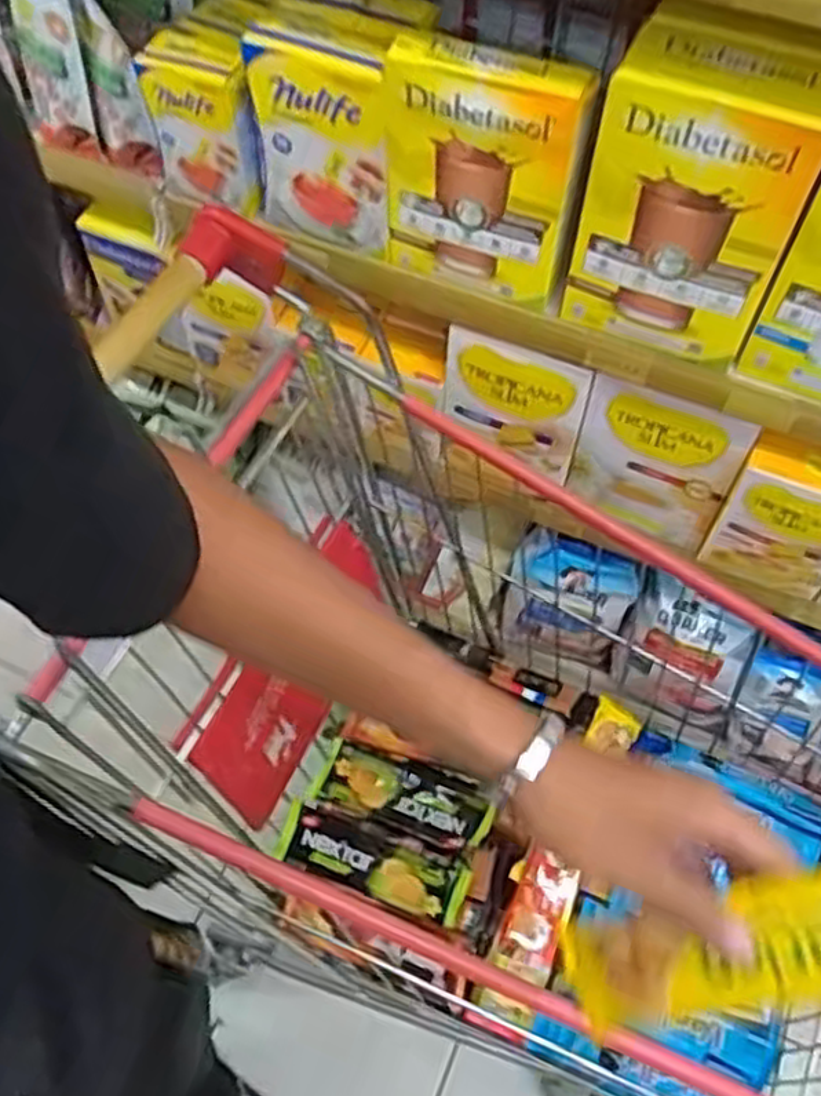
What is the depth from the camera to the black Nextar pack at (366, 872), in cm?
85.1
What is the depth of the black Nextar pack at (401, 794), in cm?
89.4
